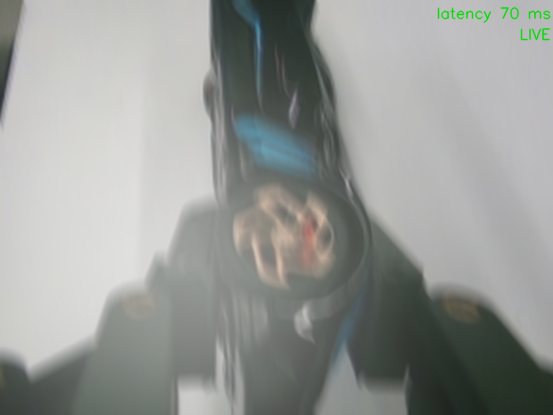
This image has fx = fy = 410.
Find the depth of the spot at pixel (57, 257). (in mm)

137mm

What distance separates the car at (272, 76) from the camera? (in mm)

100mm

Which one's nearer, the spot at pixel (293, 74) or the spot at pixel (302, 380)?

the spot at pixel (302, 380)

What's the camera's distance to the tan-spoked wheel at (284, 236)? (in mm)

80mm

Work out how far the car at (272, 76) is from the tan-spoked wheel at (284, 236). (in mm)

42mm

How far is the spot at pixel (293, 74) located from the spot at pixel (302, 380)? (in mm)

69mm

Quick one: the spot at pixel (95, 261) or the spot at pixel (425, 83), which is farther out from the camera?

the spot at pixel (425, 83)

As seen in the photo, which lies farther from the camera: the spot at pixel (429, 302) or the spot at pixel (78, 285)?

the spot at pixel (78, 285)

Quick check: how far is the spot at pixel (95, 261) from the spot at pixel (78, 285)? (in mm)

10mm

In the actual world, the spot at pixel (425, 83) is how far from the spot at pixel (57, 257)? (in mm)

155mm

